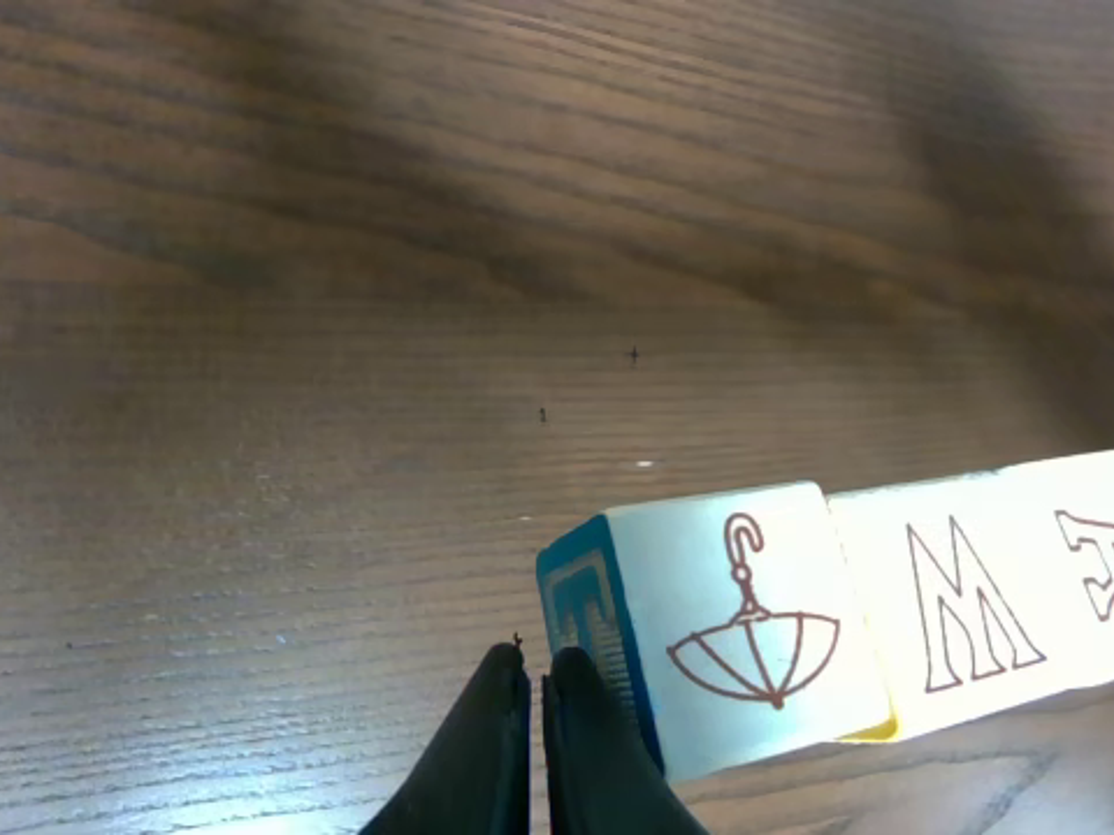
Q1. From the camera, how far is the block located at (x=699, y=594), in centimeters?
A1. 8.8cm.

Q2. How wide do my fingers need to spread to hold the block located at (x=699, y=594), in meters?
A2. 0.033m.

